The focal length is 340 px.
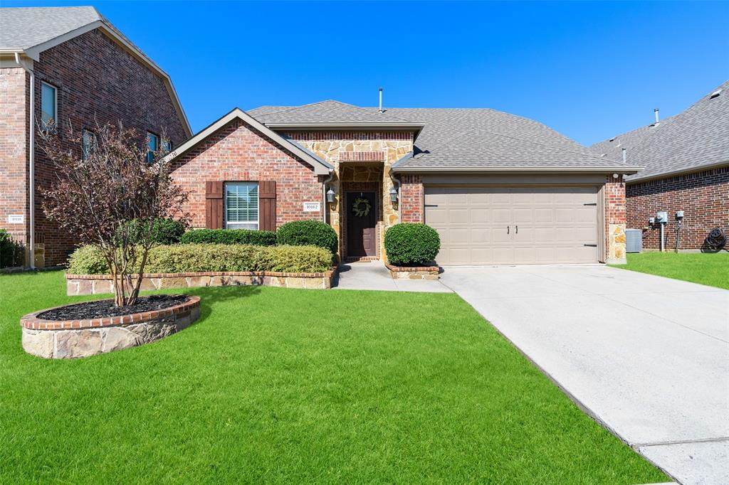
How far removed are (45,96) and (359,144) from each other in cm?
996

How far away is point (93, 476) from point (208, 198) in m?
8.94

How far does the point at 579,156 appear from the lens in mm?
11164

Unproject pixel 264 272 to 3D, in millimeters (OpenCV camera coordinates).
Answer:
(-2193, 648, 7367)

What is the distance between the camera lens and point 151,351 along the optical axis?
3791 millimetres

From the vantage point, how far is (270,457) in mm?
2146

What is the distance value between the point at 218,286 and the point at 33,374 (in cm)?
376

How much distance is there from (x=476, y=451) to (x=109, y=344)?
400 cm

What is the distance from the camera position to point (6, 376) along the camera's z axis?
10.6ft

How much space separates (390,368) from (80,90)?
14.7m

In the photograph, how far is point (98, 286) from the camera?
6.77 metres

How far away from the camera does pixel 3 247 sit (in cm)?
934

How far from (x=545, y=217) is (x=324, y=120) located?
25.7ft

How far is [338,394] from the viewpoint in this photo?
9.52 ft

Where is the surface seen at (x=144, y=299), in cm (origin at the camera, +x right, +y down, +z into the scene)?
(-331, 86, 505)

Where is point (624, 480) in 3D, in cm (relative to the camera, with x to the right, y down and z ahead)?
(154, 141, 199)

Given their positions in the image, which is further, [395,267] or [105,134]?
[395,267]

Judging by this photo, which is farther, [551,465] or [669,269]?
[669,269]

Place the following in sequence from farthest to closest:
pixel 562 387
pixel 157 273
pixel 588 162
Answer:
pixel 588 162 → pixel 157 273 → pixel 562 387

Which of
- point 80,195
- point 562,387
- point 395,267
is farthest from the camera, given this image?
point 395,267

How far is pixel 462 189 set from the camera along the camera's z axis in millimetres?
10734

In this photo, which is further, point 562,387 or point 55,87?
point 55,87

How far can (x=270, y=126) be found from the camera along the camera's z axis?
428 inches
